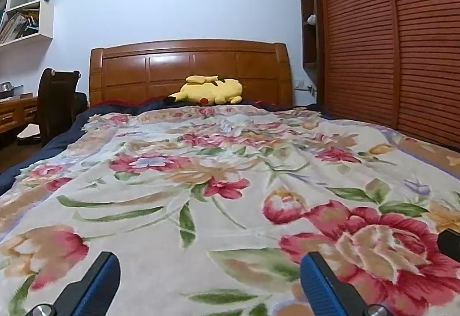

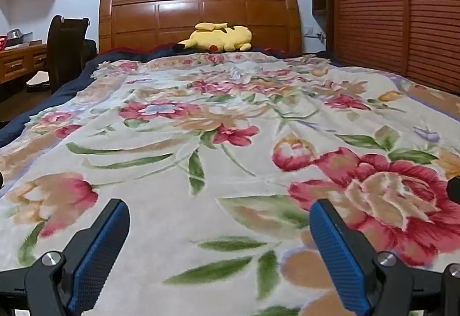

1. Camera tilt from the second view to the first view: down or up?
Up
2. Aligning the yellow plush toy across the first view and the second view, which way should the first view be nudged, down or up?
Up
